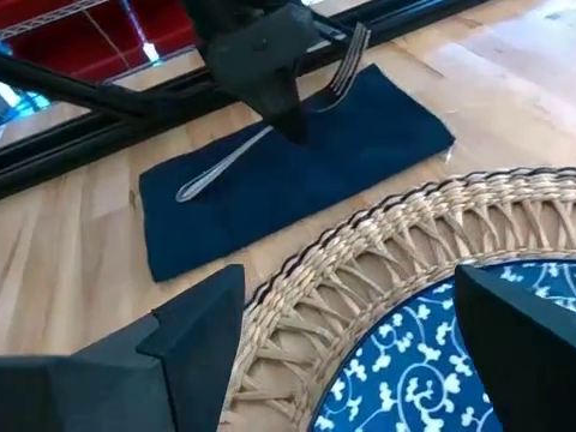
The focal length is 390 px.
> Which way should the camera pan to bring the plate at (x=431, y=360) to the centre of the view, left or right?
Right.
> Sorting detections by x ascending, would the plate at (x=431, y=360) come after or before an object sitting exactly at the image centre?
After.
